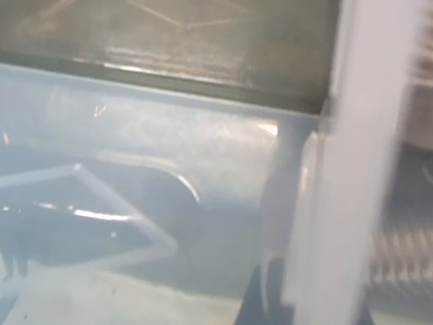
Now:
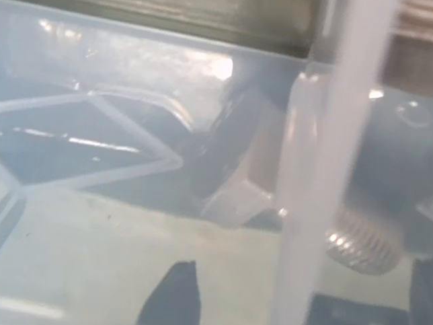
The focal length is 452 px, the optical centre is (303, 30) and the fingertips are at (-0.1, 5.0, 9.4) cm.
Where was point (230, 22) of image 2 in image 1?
[236, 77]
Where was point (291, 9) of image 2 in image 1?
[301, 59]
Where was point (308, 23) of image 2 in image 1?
[321, 76]
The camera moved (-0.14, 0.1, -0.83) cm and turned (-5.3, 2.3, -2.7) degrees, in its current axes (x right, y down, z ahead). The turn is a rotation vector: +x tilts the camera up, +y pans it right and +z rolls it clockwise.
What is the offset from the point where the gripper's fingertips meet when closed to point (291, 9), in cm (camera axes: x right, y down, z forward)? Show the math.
Same point in image 1: (301, 59)
Lens distortion: small
Corrected for the turn = (301, 59) rotated by (5.3, -2.3, 2.7) degrees = (282, 17)
Shift in x = 282 - 291 = -9 px, too small to triangulate
Estimated depth ≈ 9.1 cm
Right of the camera = (x - centre x) × depth / focal length = (291 - 303) × 9.1 / 452 = -0.2 cm
Down from the camera = (y - centre y) × depth / focal length = (9 - 30) × 9.1 / 452 = -0.4 cm
From the fingertips = (right, down, depth) - fingertips = (-0.2, -0.4, 9.1) - (-0.1, 5.0, 9.4) = (-0.1, -5.4, -0.3) cm
Between the fingers? no
